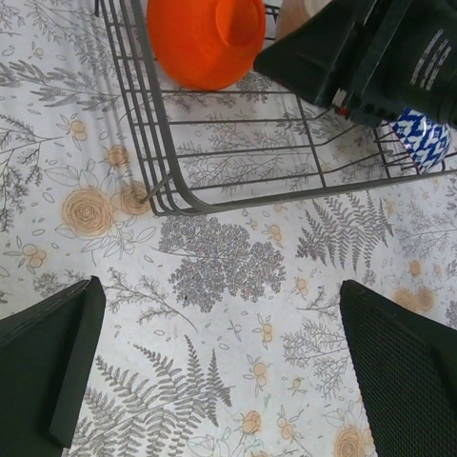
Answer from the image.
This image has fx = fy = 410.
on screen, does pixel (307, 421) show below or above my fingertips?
Below
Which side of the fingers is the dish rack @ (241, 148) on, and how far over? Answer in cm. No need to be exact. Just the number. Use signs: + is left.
-2
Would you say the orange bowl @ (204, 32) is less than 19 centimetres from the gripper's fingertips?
No
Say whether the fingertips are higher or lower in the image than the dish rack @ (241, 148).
Lower
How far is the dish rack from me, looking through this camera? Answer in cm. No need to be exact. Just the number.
41
